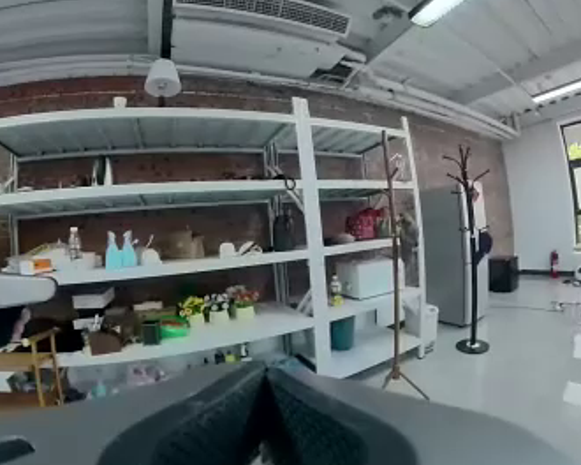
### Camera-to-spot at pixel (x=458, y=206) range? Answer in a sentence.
I'd estimate 8.2 ft.

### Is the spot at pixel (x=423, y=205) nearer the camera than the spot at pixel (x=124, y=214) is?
No.

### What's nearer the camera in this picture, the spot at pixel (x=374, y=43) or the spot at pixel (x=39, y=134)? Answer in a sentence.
The spot at pixel (x=39, y=134) is nearer the lens.

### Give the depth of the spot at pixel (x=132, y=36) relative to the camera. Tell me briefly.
Estimated at 5.5 ft.

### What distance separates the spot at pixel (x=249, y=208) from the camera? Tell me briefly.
Somewhere near 7.0 ft.

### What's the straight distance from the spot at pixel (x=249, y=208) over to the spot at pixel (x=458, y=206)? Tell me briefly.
~6.8 ft

